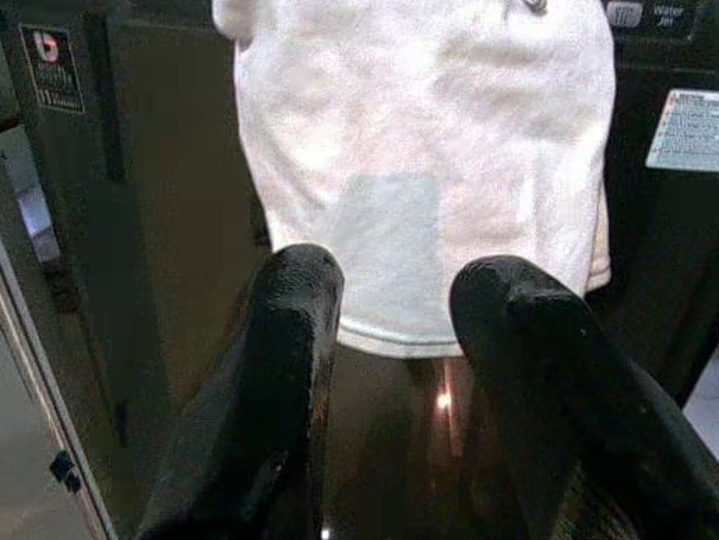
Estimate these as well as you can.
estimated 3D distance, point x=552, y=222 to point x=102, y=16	0.340 meters
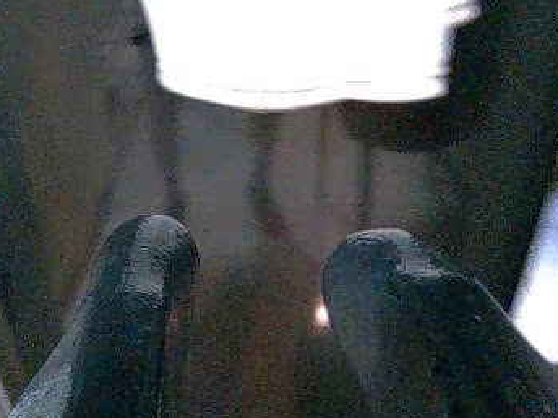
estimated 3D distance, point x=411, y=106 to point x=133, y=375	0.460 meters
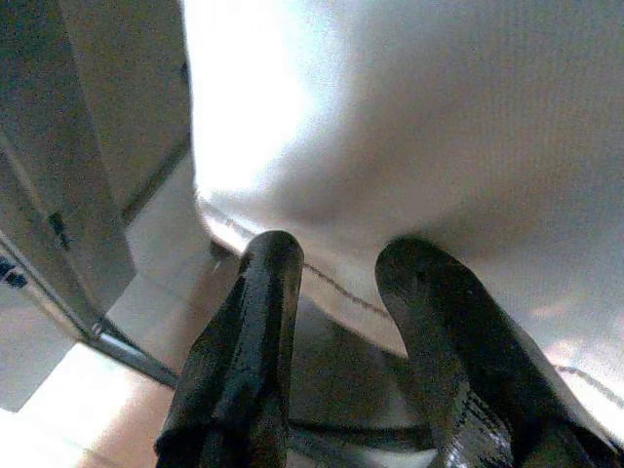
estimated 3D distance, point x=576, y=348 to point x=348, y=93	0.084 meters
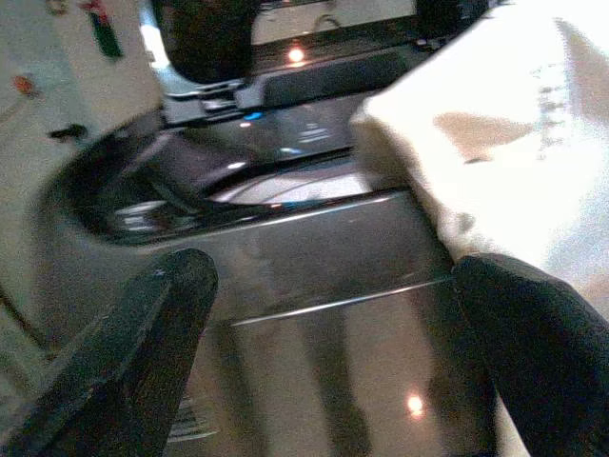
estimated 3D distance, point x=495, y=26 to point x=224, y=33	0.422 meters
